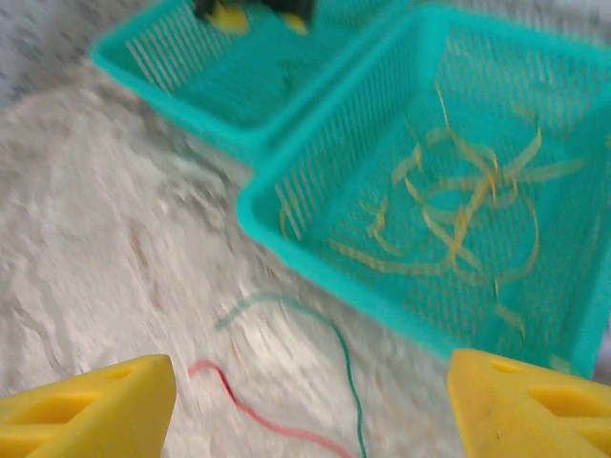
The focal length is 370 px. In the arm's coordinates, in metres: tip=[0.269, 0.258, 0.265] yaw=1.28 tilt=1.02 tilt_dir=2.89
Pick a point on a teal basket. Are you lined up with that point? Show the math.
Teal basket: pixel (529, 304)
Going straight down, the gripper lands at: (333, 440)
Offset right in the image ≈ 0.178 m
Offset up in the image ≈ 0.099 m
Image right, in the arm's axes = (cos(yaw), sin(yaw)) = (cos(1.28), sin(1.28)) = (0.287, 0.958)
Image up, in the arm's axes = (-sin(yaw), cos(yaw)) = (-0.958, 0.287)
Move = offset right × image right + offset up × image up = 0.178 × (0.287, 0.958) + 0.099 × (-0.958, 0.287) = (-0.044, 0.199) m
Goal = tip + move = (0.269, 0.258) + (-0.044, 0.199) = (0.225, 0.457) m
Distance to move = √((-0.044)² + 0.199²) = 0.204 m
Lined up (within 0.02 m)? 0.204 ≥ 0.02, so no
